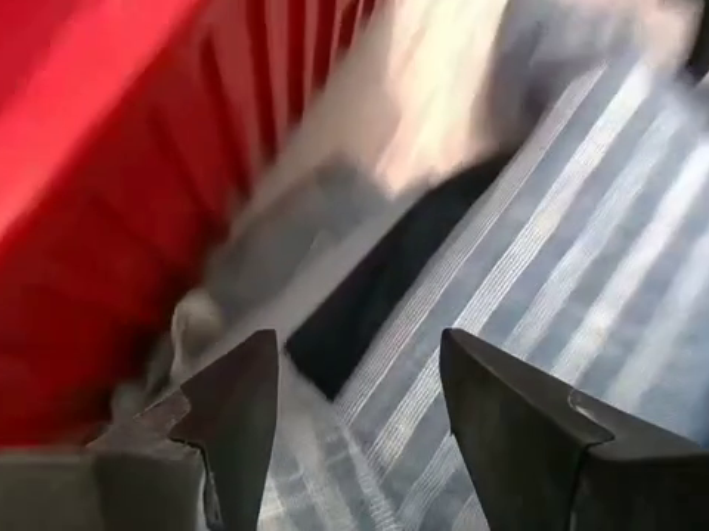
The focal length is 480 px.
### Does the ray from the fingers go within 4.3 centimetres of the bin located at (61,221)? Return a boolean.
False

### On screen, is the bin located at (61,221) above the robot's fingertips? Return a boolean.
True.

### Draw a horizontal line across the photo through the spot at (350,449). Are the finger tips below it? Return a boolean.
False.

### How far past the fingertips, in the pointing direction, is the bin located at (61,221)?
17 millimetres.

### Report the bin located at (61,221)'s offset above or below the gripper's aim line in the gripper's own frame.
Up 27 millimetres.

